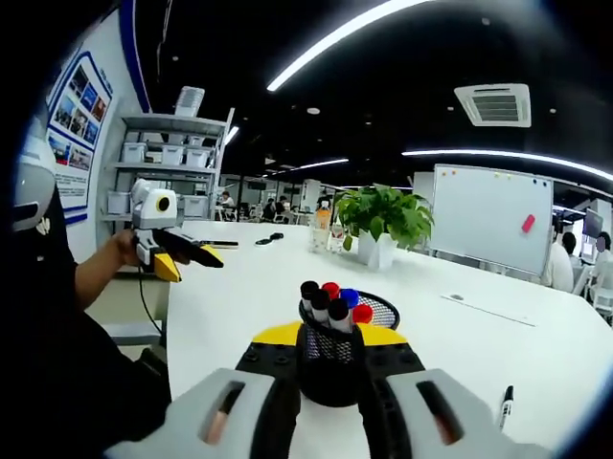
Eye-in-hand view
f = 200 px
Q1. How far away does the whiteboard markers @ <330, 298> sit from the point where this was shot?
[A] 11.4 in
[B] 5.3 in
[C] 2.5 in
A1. [B]

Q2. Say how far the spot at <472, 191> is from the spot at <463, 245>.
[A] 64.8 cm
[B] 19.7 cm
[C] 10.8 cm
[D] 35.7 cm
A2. [D]

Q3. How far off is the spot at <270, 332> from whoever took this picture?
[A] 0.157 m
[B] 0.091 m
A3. [B]

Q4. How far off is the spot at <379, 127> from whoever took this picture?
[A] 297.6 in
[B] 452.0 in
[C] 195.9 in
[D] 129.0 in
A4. [D]

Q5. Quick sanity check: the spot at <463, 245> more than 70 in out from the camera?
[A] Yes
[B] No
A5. [B]

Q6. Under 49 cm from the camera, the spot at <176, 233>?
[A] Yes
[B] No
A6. [A]

